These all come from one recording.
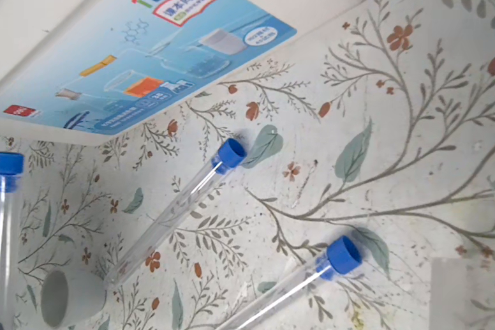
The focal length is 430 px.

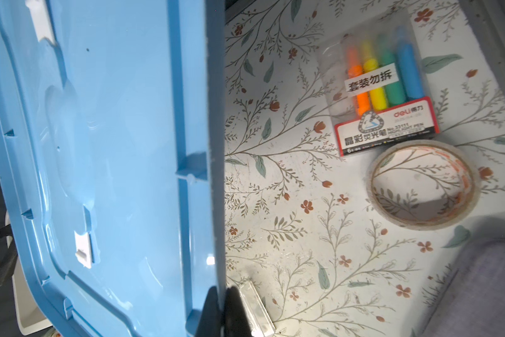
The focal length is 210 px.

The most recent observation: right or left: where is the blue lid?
Left.
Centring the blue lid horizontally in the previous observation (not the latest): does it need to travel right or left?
Right.
